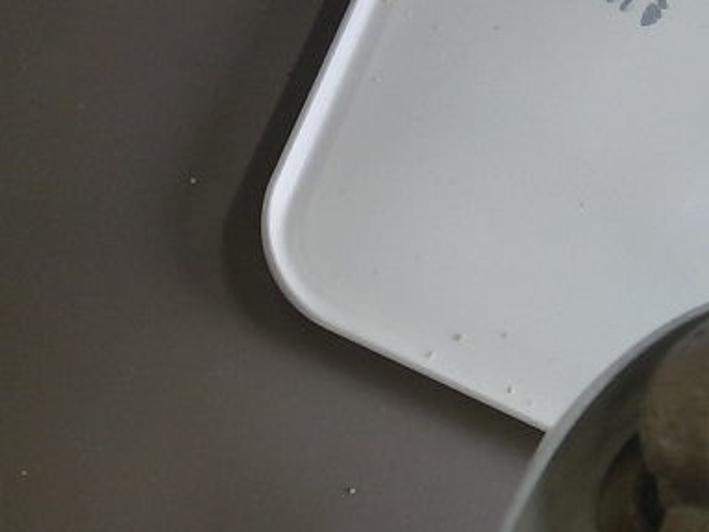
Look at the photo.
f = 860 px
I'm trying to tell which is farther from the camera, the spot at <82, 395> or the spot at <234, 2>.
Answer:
Probably the spot at <234, 2>.
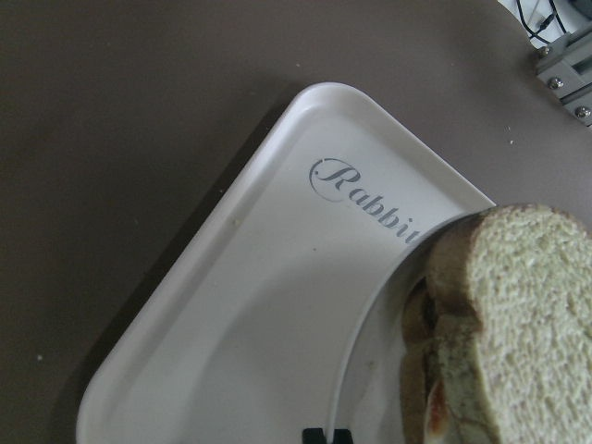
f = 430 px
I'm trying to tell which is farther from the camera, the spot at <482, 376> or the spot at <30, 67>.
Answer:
Probably the spot at <30, 67>.
